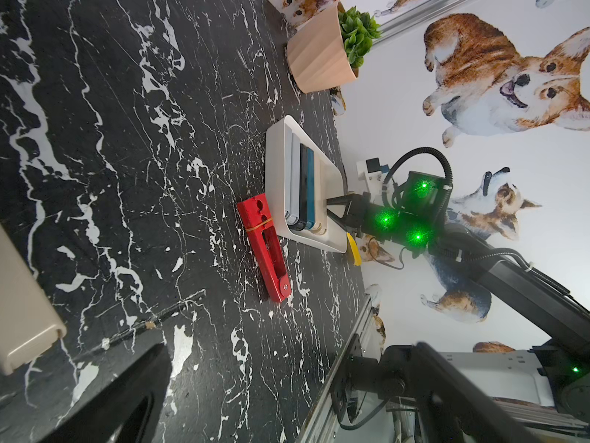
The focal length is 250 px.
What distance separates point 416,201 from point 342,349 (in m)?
0.361

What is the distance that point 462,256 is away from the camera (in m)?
0.375

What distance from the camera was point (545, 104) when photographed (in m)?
0.583

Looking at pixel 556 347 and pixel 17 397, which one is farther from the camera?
pixel 556 347

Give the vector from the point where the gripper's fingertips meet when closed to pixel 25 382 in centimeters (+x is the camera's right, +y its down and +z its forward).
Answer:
(-15.7, 4.0, 4.7)

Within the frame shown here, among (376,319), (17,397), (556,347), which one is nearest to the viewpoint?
(17,397)

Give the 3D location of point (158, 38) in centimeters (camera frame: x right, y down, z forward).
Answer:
(-14.1, -17.6, 24.9)

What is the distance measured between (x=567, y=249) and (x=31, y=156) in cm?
95.4

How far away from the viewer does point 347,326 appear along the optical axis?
0.625 m

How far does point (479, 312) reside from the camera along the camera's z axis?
2.307 ft

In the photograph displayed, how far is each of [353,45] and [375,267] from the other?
0.600 m

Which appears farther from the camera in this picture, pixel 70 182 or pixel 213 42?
pixel 213 42

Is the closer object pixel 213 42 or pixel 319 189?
pixel 213 42

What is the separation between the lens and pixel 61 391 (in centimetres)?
15.7

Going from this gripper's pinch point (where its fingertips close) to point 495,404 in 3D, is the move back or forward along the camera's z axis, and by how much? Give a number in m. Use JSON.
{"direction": "back", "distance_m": 0.026}

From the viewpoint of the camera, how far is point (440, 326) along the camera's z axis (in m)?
0.755

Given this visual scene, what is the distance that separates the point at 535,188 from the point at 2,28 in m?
0.914

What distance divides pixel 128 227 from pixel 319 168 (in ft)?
1.161

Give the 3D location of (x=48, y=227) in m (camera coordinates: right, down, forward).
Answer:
(-0.163, 0.004, 0.160)

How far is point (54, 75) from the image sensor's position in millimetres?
171

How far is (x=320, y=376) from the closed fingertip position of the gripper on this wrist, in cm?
43.3

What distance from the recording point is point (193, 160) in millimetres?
269

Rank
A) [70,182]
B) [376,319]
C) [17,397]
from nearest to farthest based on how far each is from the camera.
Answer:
[17,397] < [70,182] < [376,319]

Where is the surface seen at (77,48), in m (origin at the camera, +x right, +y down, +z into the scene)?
(-0.168, -0.126, 0.185)

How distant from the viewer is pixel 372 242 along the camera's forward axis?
812mm

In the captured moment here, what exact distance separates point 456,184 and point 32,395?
32.84 inches

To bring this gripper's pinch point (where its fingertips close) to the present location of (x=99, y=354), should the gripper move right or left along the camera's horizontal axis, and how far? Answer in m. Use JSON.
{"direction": "left", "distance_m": 0.139}
